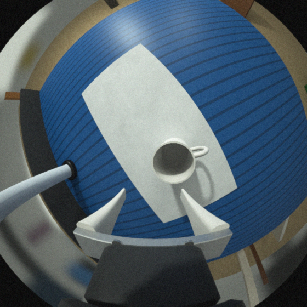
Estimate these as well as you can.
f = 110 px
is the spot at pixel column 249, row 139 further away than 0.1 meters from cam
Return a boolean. true
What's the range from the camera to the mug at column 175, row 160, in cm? 29.8 centimeters
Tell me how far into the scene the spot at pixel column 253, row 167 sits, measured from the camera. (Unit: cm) 25.5 centimeters
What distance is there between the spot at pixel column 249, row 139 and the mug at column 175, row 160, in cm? 23.2 centimeters
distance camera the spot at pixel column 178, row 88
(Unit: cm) 26.4 centimeters
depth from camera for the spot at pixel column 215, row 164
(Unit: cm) 28.1 centimeters
